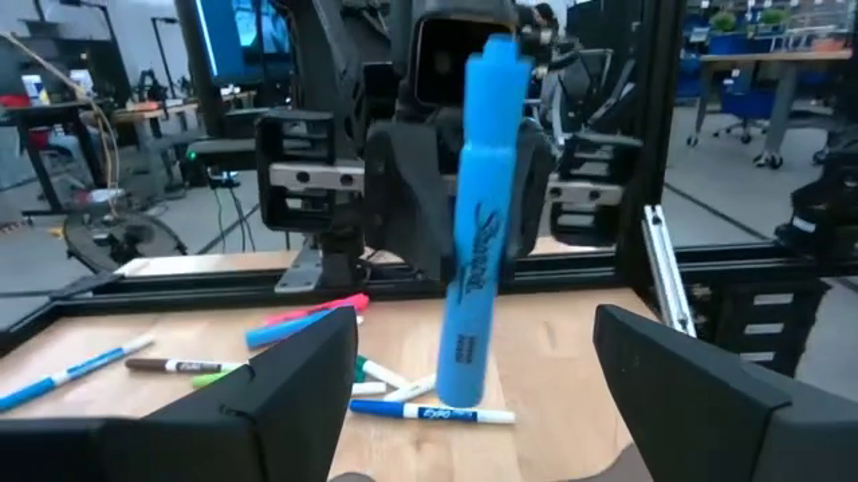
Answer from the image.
Prompt: Which way in the onboard image, up or down, gets the tool pointing at the blue marker seen at (496, 71)? Reply in plain English.
Response: Up.

Prompt: lateral offset of the blue marker seen at (496, 71) from the gripper fingers? Reply in plain English.
Response: That's 0.7 cm to the right.

Prompt: The blue marker seen at (496, 71) is how far from the camera? Reply in plain English.
Response: It's 11.5 cm away.

